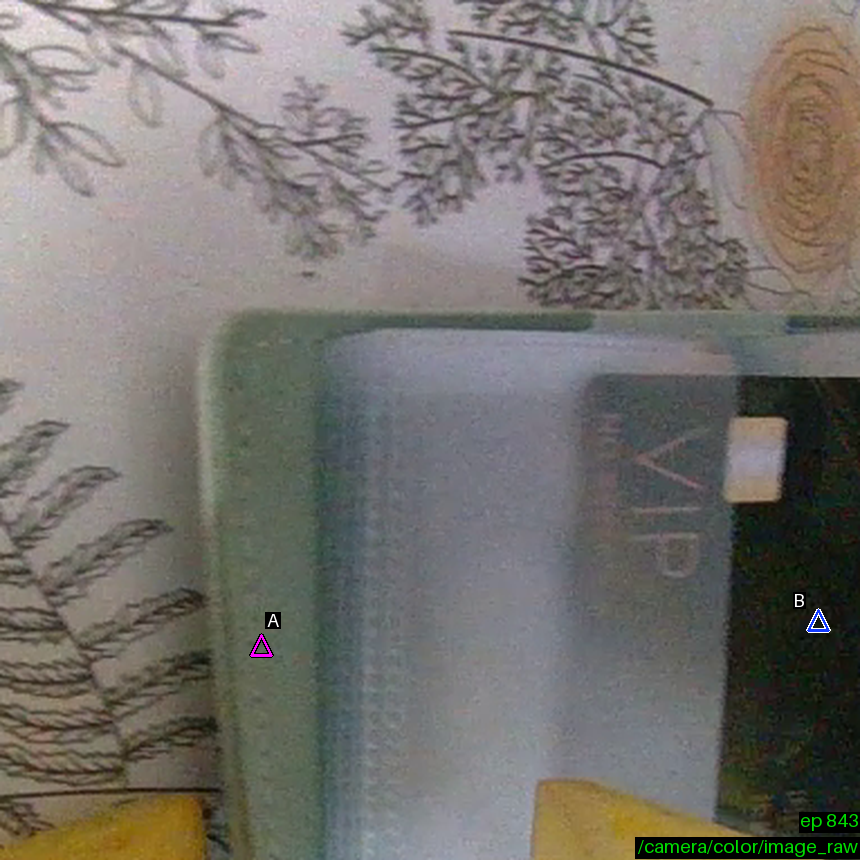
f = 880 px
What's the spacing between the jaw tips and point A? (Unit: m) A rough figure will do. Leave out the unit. 0.02
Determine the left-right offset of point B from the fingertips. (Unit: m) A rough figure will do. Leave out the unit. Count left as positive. -0.07
